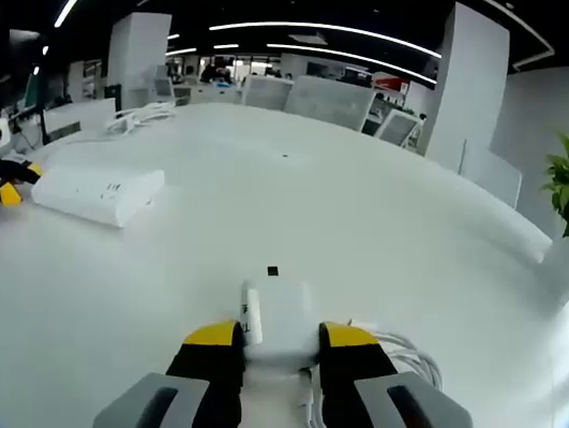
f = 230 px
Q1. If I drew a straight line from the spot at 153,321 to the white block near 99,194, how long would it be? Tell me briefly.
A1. About 14.3 centimeters, straight-line.

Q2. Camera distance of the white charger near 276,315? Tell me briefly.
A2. About 10.5 centimeters.

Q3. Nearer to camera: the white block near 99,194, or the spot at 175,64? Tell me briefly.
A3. The closer one is the white block near 99,194.

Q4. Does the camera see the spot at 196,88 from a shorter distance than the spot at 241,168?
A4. no

